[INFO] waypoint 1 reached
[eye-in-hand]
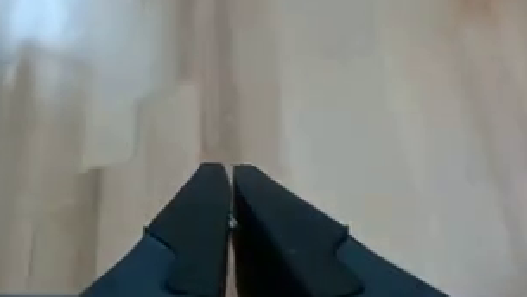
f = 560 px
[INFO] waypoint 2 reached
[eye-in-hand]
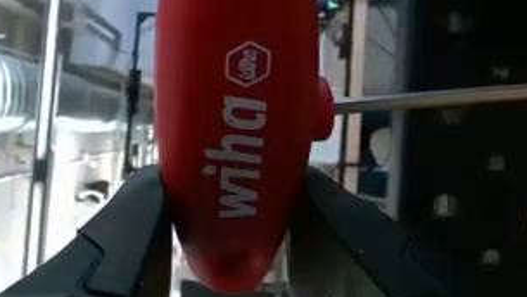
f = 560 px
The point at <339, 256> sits 78 mm from the camera.
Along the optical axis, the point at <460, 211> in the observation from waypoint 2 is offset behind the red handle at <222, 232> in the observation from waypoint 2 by 71 mm.
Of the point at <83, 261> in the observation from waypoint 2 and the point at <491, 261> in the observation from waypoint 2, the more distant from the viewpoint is the point at <491, 261> in the observation from waypoint 2.
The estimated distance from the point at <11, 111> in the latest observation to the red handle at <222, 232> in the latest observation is 3718 mm.
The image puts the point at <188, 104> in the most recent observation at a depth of 85 mm.
